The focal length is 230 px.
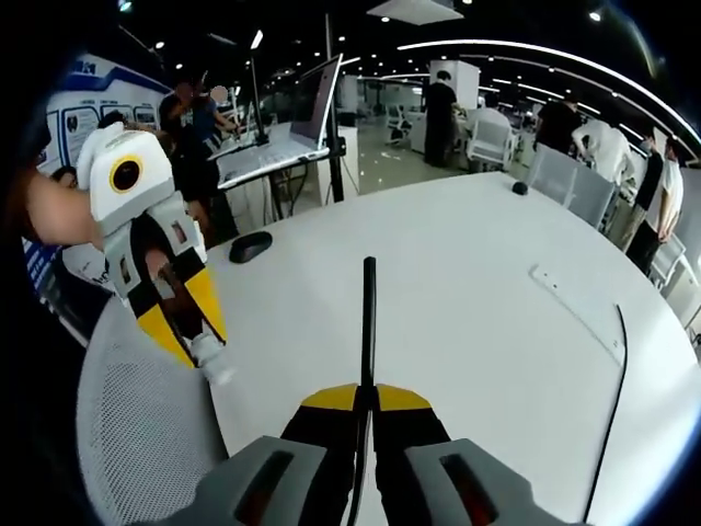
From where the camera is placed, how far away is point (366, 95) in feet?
13.425

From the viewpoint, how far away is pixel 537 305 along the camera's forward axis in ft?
1.050

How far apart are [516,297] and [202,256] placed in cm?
43.9

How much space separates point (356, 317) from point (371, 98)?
5488mm

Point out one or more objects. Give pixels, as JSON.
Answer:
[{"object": "black cable", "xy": [368, 317]}]

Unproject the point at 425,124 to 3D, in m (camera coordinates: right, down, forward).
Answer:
(1.125, -2.511, 3.244)

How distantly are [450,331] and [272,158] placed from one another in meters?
0.523

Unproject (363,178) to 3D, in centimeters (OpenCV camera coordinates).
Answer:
(5.0, -122.4, 284.2)

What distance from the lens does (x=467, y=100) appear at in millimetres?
3884

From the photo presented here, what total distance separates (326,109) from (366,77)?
5.221m

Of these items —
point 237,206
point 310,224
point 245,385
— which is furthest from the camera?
point 237,206

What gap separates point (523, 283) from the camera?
360 millimetres

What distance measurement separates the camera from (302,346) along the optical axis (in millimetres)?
292

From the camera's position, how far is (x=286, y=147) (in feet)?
1.786

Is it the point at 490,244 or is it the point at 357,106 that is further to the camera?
the point at 357,106

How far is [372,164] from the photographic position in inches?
128.57

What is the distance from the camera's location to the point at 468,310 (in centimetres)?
32.6

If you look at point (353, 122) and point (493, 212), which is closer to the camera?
point (493, 212)
